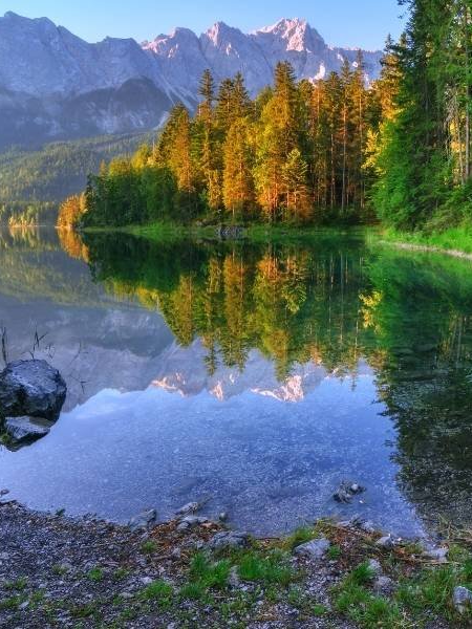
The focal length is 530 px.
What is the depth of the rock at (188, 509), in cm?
700.4
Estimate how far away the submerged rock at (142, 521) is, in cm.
666.4
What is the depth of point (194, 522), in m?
6.52
